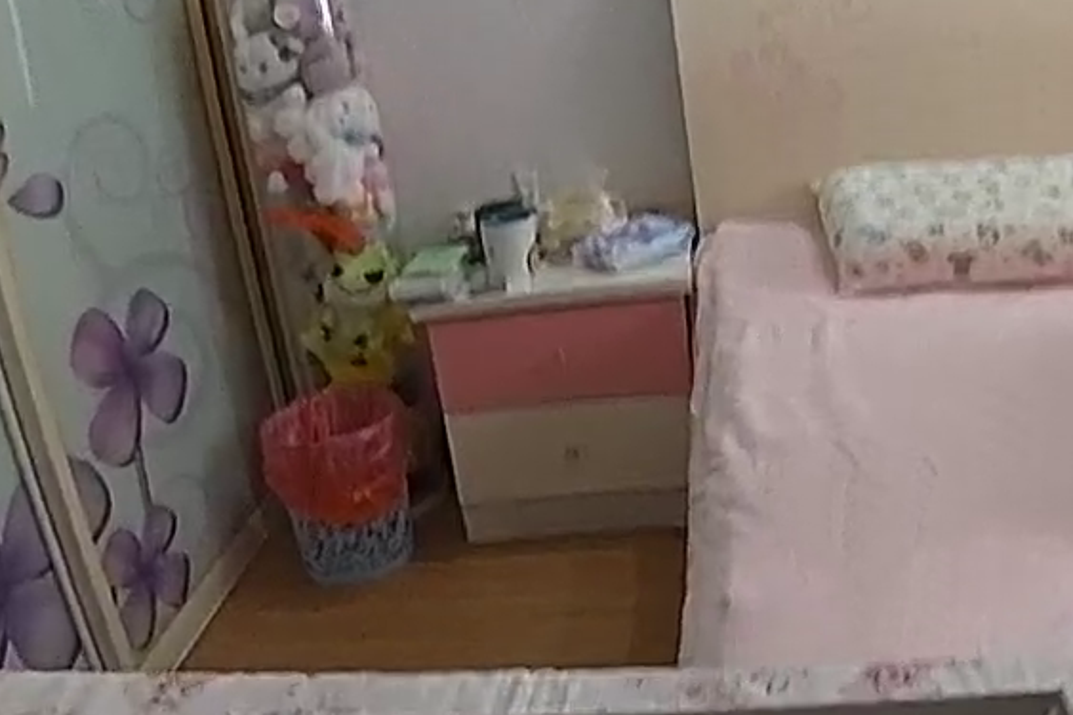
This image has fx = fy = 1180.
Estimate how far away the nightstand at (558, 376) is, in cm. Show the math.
Physical size ≈ 46.1 cm
Edge pixels: (549, 270), (573, 532)
Size in pixels = √((573 - 549)² + (532 - 270)²) = 263 px
Distance from the camera = focal length × physical size / size in pixels = 1180 × 46.1 / 263 = 206.8 cm
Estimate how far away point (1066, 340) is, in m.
1.40
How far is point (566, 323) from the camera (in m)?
1.91
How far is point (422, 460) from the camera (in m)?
2.19
